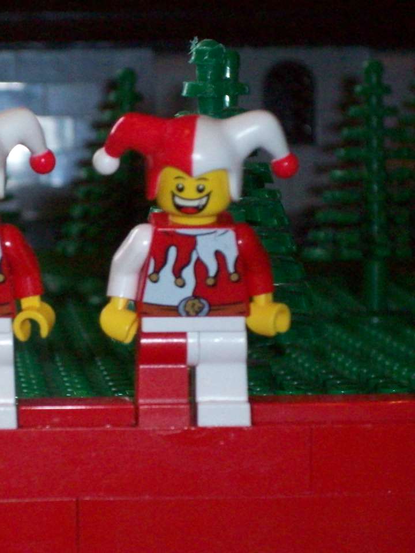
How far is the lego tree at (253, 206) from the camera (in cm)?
39.2
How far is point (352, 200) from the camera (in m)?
0.55
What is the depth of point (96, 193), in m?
0.60
